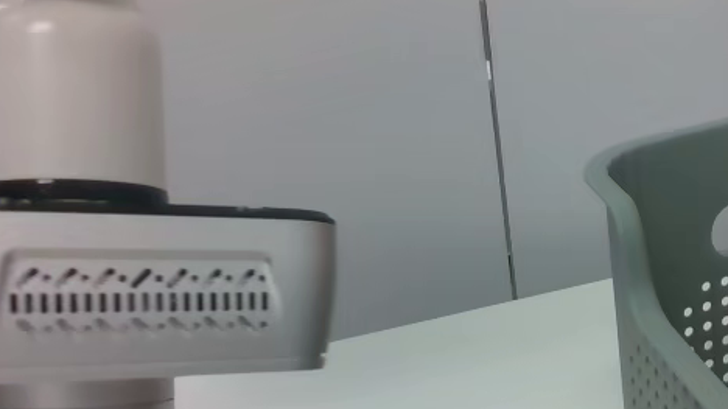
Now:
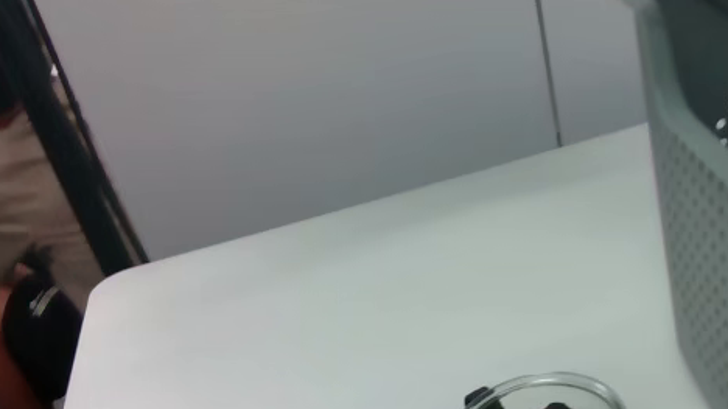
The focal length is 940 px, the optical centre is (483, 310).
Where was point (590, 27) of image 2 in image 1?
[550, 180]
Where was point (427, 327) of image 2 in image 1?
out of view
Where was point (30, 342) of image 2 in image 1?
out of view
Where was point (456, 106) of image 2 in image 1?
[411, 249]
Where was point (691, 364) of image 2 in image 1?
out of view
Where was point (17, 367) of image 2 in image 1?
out of view
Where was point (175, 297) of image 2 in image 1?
out of view
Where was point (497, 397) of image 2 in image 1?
out of view
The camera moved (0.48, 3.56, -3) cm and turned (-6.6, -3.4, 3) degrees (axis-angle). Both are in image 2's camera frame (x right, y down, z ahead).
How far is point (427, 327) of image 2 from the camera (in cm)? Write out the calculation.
Match in image 1: out of view, so can't triangulate
Depth: about 56.2 cm
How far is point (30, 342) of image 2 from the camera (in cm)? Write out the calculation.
Match in image 1: out of view, so can't triangulate
Depth: about 141.9 cm
